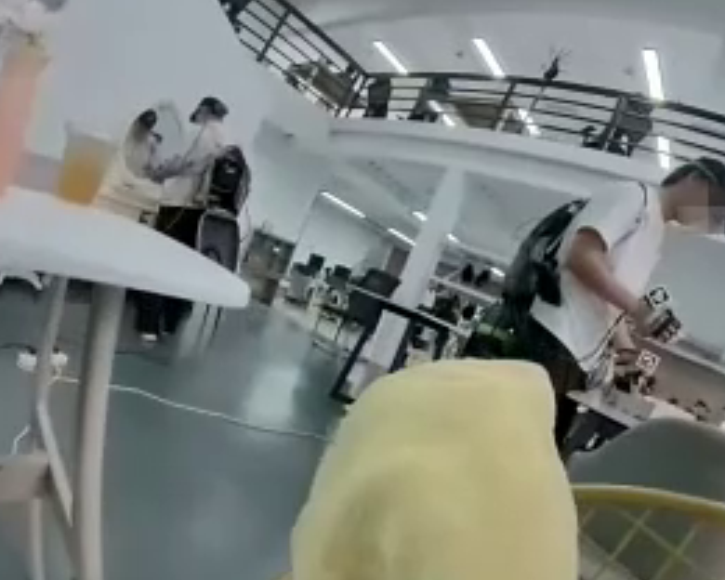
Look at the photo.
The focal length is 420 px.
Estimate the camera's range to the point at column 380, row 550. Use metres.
0.10
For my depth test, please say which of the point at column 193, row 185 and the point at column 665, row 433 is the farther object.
point at column 193, row 185
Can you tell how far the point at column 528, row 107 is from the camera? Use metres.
4.84
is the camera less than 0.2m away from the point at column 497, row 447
Yep
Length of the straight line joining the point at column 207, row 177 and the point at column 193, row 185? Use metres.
0.15
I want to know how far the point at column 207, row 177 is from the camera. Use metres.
2.94
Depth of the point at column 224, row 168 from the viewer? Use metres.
2.91
